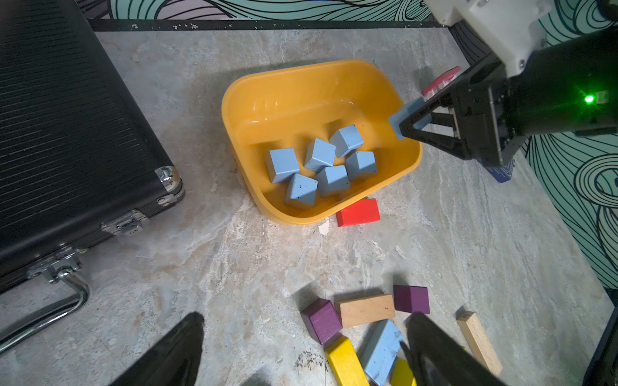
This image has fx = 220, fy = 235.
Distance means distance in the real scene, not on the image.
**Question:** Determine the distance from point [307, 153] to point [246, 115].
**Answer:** It comes to 0.091 metres.

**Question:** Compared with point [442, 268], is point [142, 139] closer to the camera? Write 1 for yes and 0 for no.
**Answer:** 1

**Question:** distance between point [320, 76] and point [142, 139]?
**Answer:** It comes to 0.220 metres.

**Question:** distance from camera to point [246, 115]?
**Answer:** Depth: 0.279 metres.

